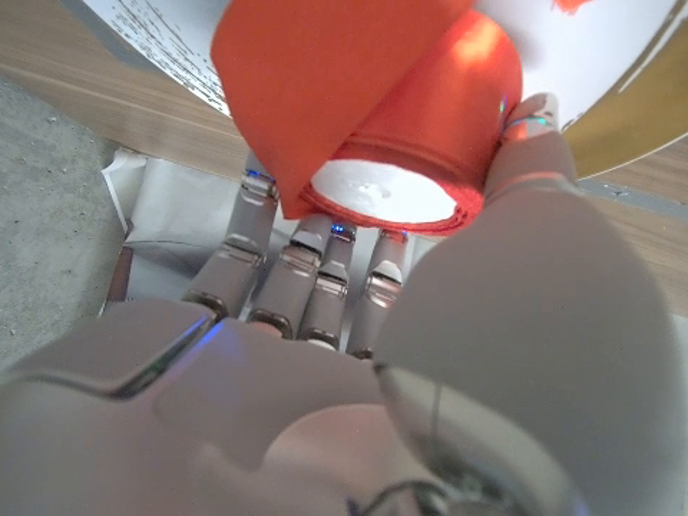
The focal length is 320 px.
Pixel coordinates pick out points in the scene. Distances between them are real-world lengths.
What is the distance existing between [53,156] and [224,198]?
0.20 metres

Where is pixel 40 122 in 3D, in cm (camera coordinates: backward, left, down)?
(-41.2, 36.4, -15.0)

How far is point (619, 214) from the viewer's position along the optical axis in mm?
211

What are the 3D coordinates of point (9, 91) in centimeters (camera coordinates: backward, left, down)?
(-37.7, 36.5, -16.8)

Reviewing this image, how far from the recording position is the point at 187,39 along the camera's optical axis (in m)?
0.18

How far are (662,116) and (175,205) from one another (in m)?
0.54

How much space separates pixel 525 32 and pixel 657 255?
0.27m

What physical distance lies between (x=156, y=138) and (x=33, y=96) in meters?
0.14

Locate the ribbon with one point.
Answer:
(370, 115)

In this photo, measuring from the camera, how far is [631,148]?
12.4 centimetres

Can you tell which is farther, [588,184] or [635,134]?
[588,184]

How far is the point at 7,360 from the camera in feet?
1.48

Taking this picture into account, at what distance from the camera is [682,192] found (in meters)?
0.17

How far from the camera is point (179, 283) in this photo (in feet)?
1.59

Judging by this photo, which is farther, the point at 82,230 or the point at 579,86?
the point at 82,230

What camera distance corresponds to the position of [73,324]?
52.8 centimetres

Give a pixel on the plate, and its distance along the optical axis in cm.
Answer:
[657,85], 10.3 cm

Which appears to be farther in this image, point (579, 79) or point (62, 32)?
point (62, 32)

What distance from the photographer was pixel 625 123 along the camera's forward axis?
4.73 inches
